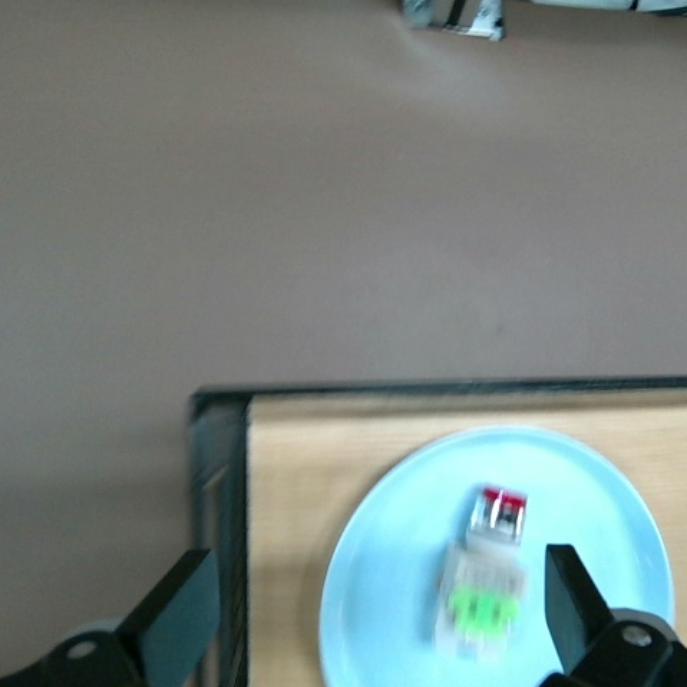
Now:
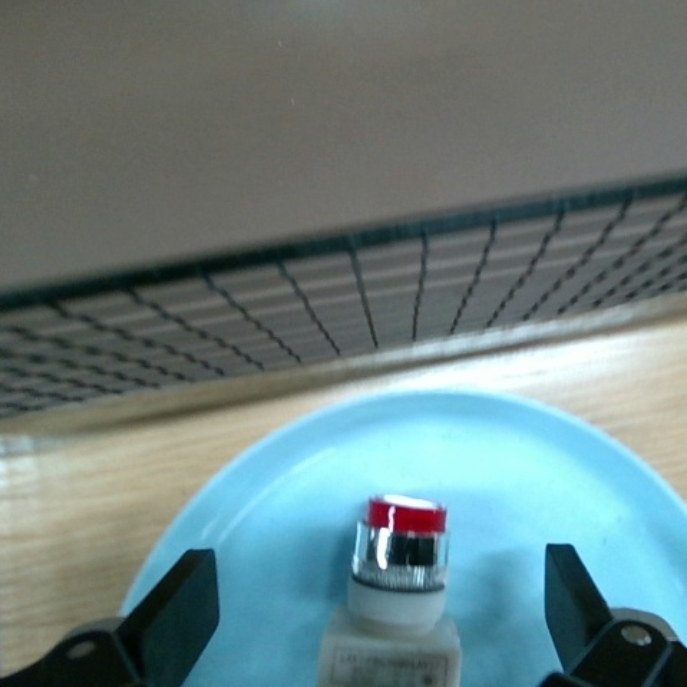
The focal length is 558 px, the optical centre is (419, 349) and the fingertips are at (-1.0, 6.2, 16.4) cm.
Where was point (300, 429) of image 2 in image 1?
[445, 445]
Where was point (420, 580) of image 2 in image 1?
[509, 536]
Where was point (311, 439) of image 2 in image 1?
[451, 449]
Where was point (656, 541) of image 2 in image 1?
[630, 532]
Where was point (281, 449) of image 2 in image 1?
[438, 451]
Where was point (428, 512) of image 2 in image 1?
[518, 501]
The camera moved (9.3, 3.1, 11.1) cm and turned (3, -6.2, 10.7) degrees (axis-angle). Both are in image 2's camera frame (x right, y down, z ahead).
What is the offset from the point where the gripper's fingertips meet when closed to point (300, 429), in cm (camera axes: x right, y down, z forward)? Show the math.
Match in image 1: (445, 445)
Lens distortion: small
With the camera's turn undone = (445, 445) rotated by (-3, 6.2, -10.7) degrees = (527, 464)
Disparity in x = 527 - 300 = 227 px
Pixels from centre = 527 - 419 = 108 px
Depth = (focal length × move right - pixels from centre × move ahead) / disparity = (558 × 9.3 - 108 × 11.1) / 227 = (5189.4 - 1198.8) / 227 = 3990.6 / 227 = 17.6 cm
Right of the camera = (x - centre x) × depth / focal length = (300 - 419) × 17.6 / 558 = -3.8 cm
Down from the camera = (y - centre y) × depth / focal length = (429 - 349) × 17.6 / 558 = 2.5 cm
From the fingertips = (right, down, depth) - fingertips = (-3.8, 2.5, 17.6) - (-1.0, 6.2, 16.4) = (-2.8, -3.7, 1.2) cm
Between the fingers? no
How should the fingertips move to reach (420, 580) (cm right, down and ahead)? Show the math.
Match in image 1: (509, 536)
Lens distortion: small
With the camera's turn undone = (509, 536) rotated by (-3, 6.2, -10.7) degrees = (612, 548)
Disparity in x = 612 - 420 = 192 px
Pixels from centre = 612 - 419 = 193 px
Depth = (focal length × move right - pixels from centre × move ahead) / disparity = (558 × 9.3 - 193 × 11.1) / 192 = (5189.4 - 2142.3) / 192 = 3047.1 / 192 = 15.9 cm
Right of the camera = (x - centre x) × depth / focal length = (420 - 419) × 15.9 / 558 = 0.0 cm
Down from the camera = (y - centre y) × depth / focal length = (580 - 349) × 15.9 / 558 = 6.6 cm
From the fingertips = (right, down, depth) - fingertips = (0.0, 6.6, 15.9) - (-1.0, 6.2, 16.4) = (1.0, 0.4, -0.5) cm
Between the fingers? yes
